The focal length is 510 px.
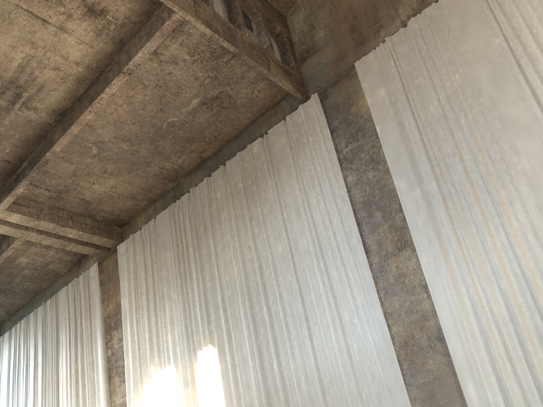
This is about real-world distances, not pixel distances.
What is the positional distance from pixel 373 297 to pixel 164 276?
20.6ft

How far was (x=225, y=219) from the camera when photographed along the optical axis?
12251 millimetres

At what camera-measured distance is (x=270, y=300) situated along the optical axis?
10595mm

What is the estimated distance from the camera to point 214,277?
469 inches

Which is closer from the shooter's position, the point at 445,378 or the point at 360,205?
the point at 445,378

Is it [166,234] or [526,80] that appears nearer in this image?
[526,80]

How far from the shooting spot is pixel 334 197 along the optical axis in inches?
401

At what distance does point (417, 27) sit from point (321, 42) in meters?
2.55

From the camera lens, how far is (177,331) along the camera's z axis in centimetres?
1221

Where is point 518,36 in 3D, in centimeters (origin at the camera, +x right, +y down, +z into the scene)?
(397, -265, 866)

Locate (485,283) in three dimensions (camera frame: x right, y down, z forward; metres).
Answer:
(3.25, 1.21, 7.68)

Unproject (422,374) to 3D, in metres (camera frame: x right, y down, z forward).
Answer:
(2.46, 2.76, 8.05)

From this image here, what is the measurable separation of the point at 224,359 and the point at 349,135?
5.44 meters

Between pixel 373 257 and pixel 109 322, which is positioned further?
pixel 109 322

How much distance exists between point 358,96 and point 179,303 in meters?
6.37

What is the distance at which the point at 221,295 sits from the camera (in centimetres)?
1152

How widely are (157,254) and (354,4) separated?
25.3ft

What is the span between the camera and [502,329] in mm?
7284

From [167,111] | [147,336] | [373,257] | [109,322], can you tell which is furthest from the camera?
[109,322]

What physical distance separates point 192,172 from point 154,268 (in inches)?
110

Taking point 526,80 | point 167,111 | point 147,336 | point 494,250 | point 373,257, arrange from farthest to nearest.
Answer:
1. point 147,336
2. point 167,111
3. point 373,257
4. point 526,80
5. point 494,250

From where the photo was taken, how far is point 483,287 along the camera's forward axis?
7660mm

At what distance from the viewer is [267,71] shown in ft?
35.5
